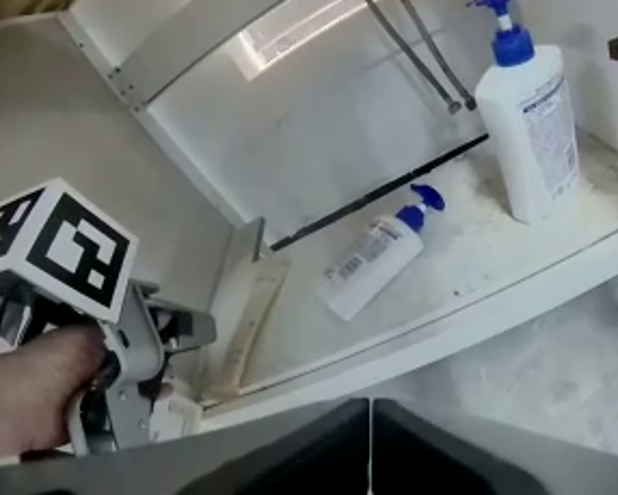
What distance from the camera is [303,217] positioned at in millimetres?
745

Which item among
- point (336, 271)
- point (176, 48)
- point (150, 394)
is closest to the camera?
point (150, 394)

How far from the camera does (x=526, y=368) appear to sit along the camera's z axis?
1.188ft

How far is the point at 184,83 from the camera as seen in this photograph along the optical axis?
21.53 inches

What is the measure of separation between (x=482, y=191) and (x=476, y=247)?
0.081 m

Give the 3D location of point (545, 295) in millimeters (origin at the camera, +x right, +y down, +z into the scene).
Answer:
(210, 46, 244)

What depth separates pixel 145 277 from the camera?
0.433 metres

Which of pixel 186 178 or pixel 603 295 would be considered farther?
pixel 186 178

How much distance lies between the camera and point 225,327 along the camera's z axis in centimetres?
45.3

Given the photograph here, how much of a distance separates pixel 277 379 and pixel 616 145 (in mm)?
436

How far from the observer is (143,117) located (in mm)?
550

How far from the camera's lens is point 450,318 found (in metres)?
0.269

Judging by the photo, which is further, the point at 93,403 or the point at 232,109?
the point at 232,109

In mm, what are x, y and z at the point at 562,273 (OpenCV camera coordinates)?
(217, 25, 229)

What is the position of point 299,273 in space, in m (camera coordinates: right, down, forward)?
(-0.013, 0.034, 0.437)

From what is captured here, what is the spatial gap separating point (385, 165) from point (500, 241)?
425 millimetres

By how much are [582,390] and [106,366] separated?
1.543 ft

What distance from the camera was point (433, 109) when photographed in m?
0.579

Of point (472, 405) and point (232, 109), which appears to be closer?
point (472, 405)

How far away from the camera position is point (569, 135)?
8.31 inches

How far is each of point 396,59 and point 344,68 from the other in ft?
0.314

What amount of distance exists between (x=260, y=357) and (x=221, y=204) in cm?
37.2

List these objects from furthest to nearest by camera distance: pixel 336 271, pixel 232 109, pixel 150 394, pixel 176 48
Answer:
pixel 232 109 > pixel 176 48 > pixel 336 271 > pixel 150 394
